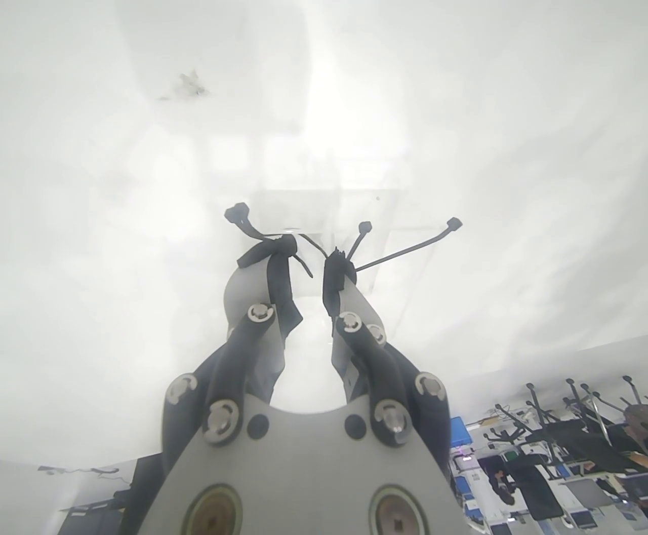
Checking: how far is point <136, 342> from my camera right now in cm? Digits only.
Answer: 19.7
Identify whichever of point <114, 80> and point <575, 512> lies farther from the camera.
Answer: point <575, 512>
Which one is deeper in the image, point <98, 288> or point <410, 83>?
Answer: point <98, 288>
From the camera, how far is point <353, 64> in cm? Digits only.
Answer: 9.8
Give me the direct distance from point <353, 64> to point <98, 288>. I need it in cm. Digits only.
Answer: 20.4
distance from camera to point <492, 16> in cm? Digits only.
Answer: 9.3
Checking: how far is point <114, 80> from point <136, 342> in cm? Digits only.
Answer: 19.1
